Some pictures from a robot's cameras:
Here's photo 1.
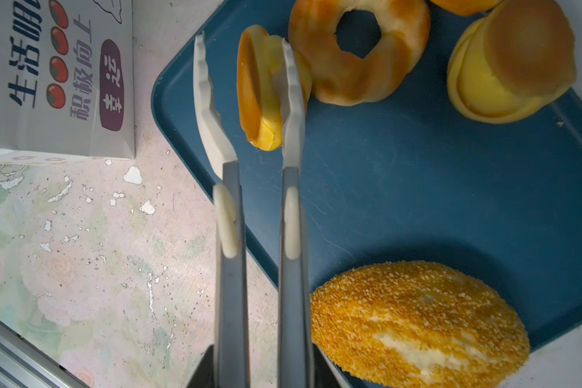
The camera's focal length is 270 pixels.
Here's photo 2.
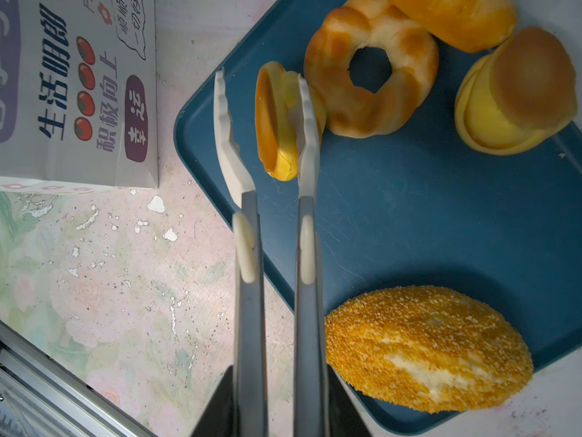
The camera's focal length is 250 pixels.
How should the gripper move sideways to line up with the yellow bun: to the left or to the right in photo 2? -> right
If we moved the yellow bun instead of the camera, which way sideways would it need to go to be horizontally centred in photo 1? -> left
